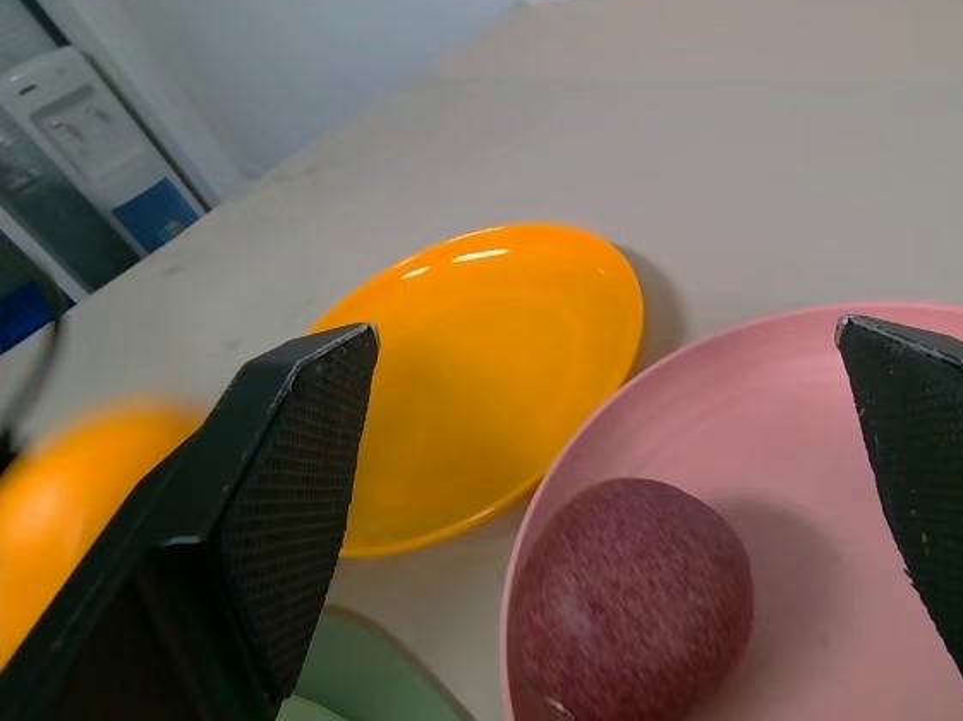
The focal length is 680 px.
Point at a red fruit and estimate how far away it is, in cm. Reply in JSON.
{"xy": [630, 627], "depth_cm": 16.0}
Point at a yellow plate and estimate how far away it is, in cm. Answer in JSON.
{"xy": [508, 327], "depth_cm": 33.8}
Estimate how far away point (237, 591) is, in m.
0.061
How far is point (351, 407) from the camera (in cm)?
9.1
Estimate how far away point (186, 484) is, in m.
0.061
